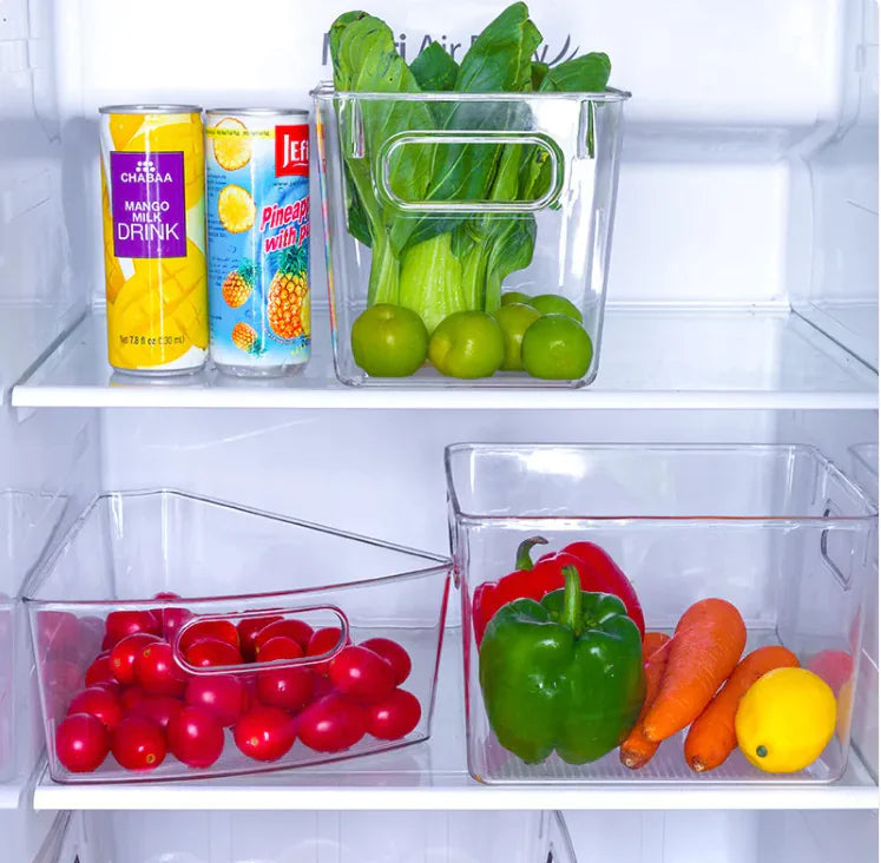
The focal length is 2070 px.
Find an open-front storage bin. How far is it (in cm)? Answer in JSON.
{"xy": [223, 607], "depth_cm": 100.5}
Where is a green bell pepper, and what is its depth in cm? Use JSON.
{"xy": [563, 674], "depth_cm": 99.2}
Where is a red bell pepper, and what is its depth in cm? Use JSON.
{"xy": [554, 580], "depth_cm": 103.7}
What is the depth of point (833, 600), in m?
1.050
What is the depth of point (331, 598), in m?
1.024
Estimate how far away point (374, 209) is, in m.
1.003
